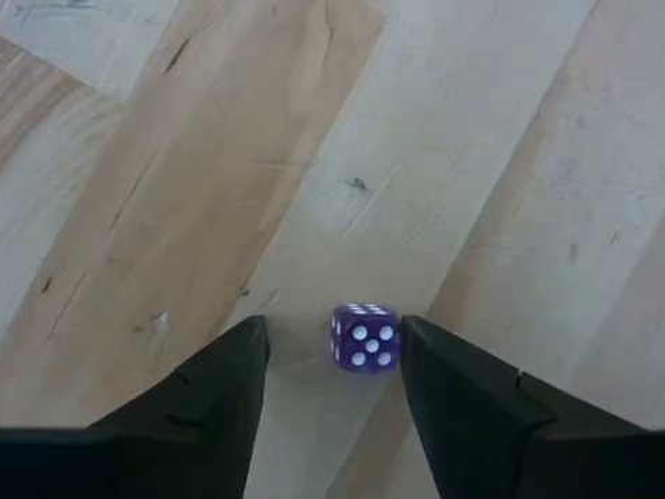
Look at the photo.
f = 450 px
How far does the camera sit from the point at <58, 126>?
Relative to the camera, the point at <58, 126> sits at a depth of 9.2cm.

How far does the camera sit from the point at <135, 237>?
Relative to the camera, the point at <135, 237> sits at a depth of 9.7cm.

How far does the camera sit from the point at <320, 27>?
Relative to the camera, the point at <320, 27> sits at a depth of 10.1cm.

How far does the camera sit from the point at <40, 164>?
Relative to the camera, the point at <40, 164> sits at a depth of 9.2cm.

